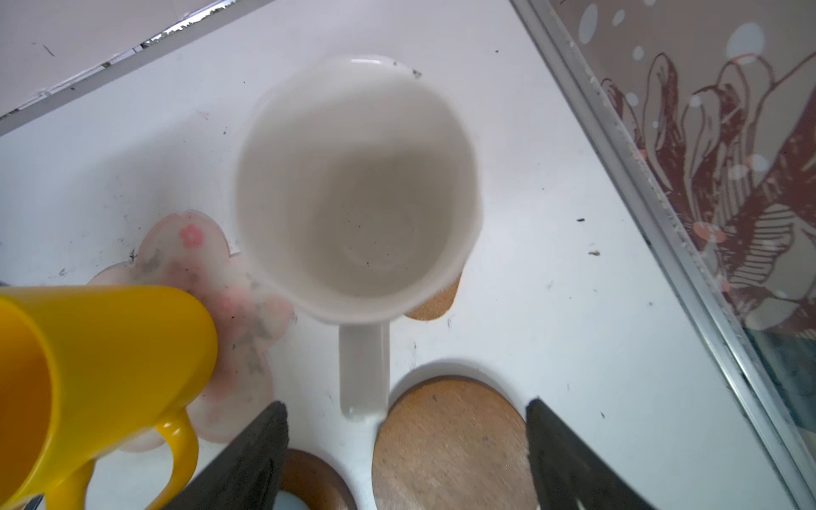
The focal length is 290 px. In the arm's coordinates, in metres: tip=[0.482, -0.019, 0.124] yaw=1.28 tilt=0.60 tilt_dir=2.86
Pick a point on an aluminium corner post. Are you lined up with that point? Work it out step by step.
Aluminium corner post: at (661, 220)
Where the gripper would land if lowered straight down: (408, 351)
Offset right in the picture ~ 0.223 m
Offset up in the picture ~ 0.098 m
Picture right, in the arm's axes = (cos(yaw), sin(yaw)) = (cos(1.28), sin(1.28)) = (0.287, 0.958)
Picture up, in the arm's axes = (-sin(yaw), cos(yaw)) = (-0.958, 0.287)
Move = offset right * picture right + offset up * picture up = 0.223 * (0.287, 0.958) + 0.098 * (-0.958, 0.287) = (-0.030, 0.242) m
Target = tip + move = (0.482, -0.019) + (-0.030, 0.242) = (0.452, 0.223) m
Length of the move = sqrt((-0.030)**2 + 0.242**2) = 0.244 m
Lined up (within 0.02 m)? 0.244 >= 0.02, so no
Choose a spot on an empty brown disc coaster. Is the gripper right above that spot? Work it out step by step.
Empty brown disc coaster: at (441, 441)
Where the gripper would land if lowered straight down: (408, 351)
Offset right in the picture ~ 0.022 m
Offset up in the picture ~ -0.052 m
Picture right, in the arm's axes = (cos(yaw), sin(yaw)) = (cos(1.28), sin(1.28)) = (0.287, 0.958)
Picture up, in the arm's axes = (-sin(yaw), cos(yaw)) = (-0.958, 0.287)
Move = offset right * picture right + offset up * picture up = 0.022 * (0.287, 0.958) + (-0.052) * (-0.958, 0.287) = (0.056, 0.006) m
Target = tip + move = (0.482, -0.019) + (0.056, 0.006) = (0.538, -0.013) m
Length of the move = sqrt(0.056**2 + 0.006**2) = 0.056 m
Lined up (within 0.02 m)? 0.056 >= 0.02, so no
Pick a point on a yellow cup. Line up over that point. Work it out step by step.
Yellow cup: at (88, 353)
Where the gripper would land if lowered straight down: (408, 351)
Offset right in the picture ~ -0.127 m
Offset up in the picture ~ 0.014 m
Picture right, in the arm's axes = (cos(yaw), sin(yaw)) = (cos(1.28), sin(1.28)) = (0.287, 0.958)
Picture up, in the arm's axes = (-sin(yaw), cos(yaw)) = (-0.958, 0.287)
Move = offset right * picture right + offset up * picture up = -0.127 * (0.287, 0.958) + 0.014 * (-0.958, 0.287) = (-0.050, -0.118) m
Target = tip + move = (0.482, -0.019) + (-0.050, -0.118) = (0.432, -0.137) m
Length of the move = sqrt((-0.050)**2 + (-0.118)**2) = 0.128 m
Already lined up (within 0.02 m)? 0.128 >= 0.02, so no
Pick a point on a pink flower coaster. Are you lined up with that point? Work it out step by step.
Pink flower coaster: at (238, 309)
Where the gripper would land if lowered straight down: (408, 351)
Offset right in the picture ~ -0.123 m
Offset up in the picture ~ 0.026 m
Picture right, in the arm's axes = (cos(yaw), sin(yaw)) = (cos(1.28), sin(1.28)) = (0.287, 0.958)
Picture up, in the arm's axes = (-sin(yaw), cos(yaw)) = (-0.958, 0.287)
Move = offset right * picture right + offset up * picture up = -0.123 * (0.287, 0.958) + 0.026 * (-0.958, 0.287) = (-0.060, -0.110) m
Target = tip + move = (0.482, -0.019) + (-0.060, -0.110) = (0.422, -0.129) m
Length of the move = sqrt((-0.060)**2 + (-0.110)**2) = 0.125 m
Lined up (within 0.02 m)? 0.125 >= 0.02, so no
